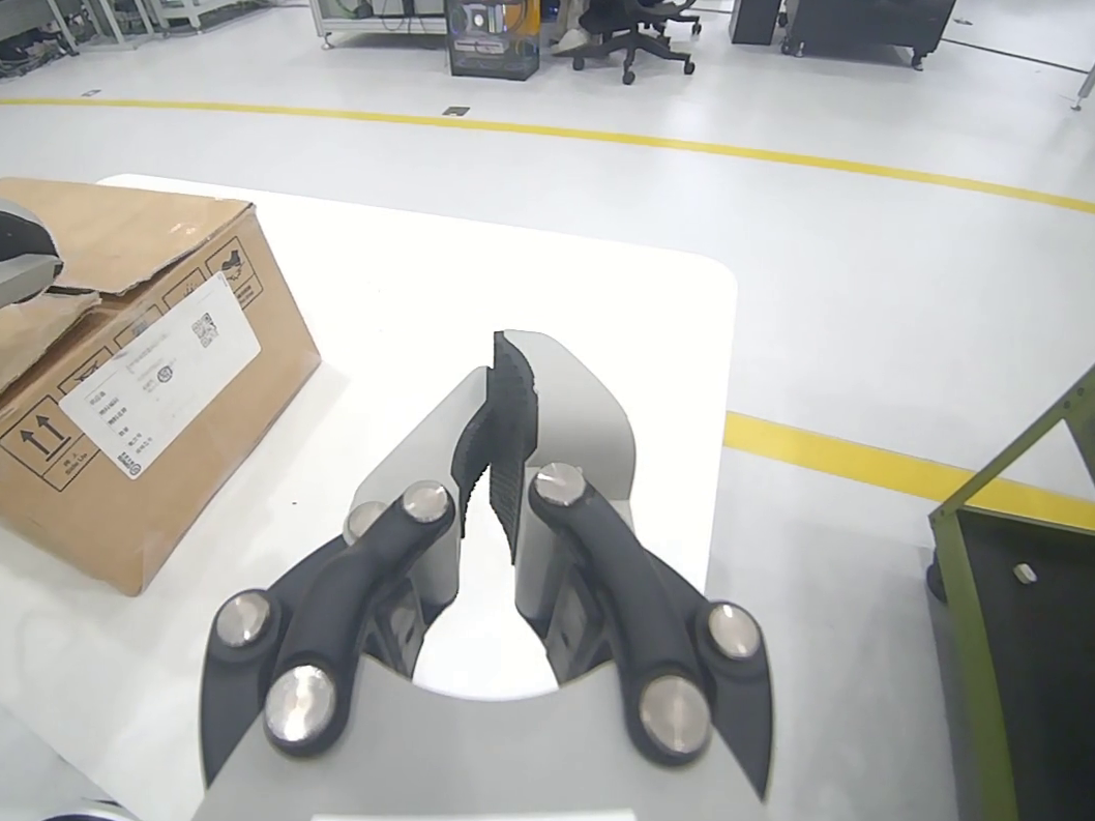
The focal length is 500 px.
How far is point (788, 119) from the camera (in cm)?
216.6
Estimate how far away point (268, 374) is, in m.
0.411
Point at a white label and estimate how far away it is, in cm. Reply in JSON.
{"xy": [142, 399], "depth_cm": 31.1}
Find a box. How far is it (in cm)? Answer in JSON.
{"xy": [170, 285], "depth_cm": 31.2}
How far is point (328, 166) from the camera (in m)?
2.122
